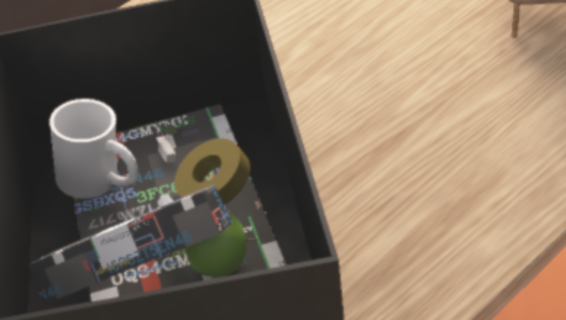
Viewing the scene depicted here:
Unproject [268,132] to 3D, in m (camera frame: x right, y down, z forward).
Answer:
(-0.017, -0.032, 1.047)

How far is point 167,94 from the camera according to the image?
105.7 cm

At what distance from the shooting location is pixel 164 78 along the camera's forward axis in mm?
1039

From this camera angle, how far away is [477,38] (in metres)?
1.14

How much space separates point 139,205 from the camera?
0.91 meters

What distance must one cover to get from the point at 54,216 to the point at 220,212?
290 millimetres

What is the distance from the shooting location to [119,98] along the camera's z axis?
1047 millimetres

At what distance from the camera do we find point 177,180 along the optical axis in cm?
83.7

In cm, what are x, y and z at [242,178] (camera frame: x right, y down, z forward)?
(-3.7, 1.7, 81.4)

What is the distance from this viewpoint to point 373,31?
45.95 inches

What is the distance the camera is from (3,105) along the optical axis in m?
0.95

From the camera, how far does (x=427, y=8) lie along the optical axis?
3.906ft

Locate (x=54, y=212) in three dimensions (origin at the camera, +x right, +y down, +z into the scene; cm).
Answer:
(-25.5, 6.0, 98.5)
